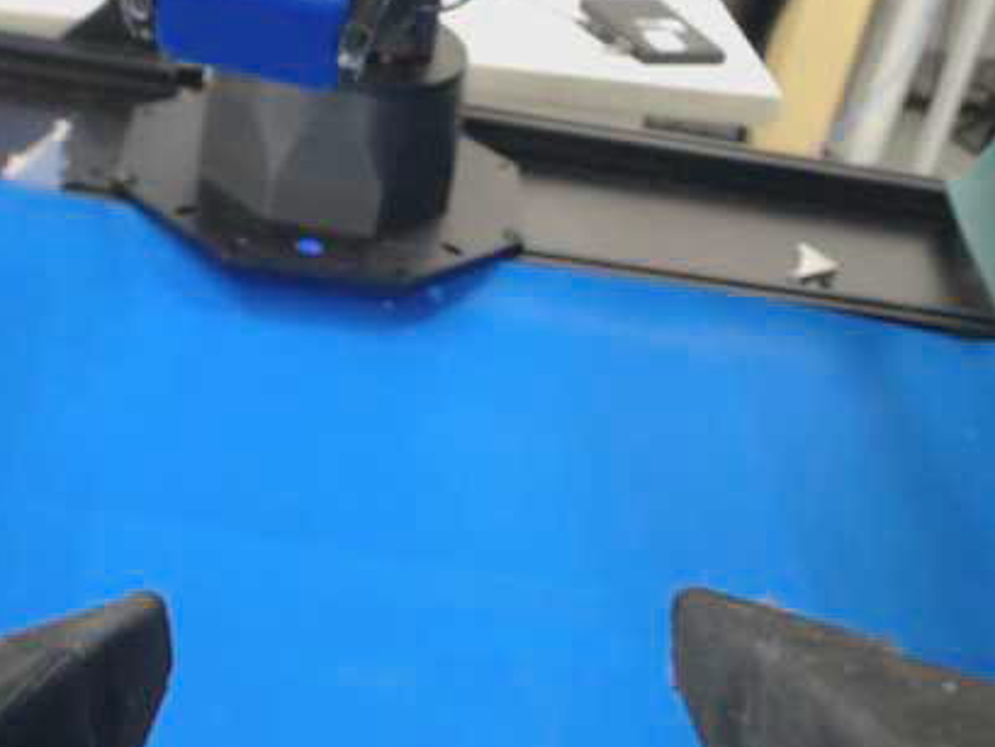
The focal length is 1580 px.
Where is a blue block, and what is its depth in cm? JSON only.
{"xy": [246, 8], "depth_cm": 32.9}
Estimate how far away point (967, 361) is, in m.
0.781
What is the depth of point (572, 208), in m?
0.835
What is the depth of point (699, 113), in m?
1.114
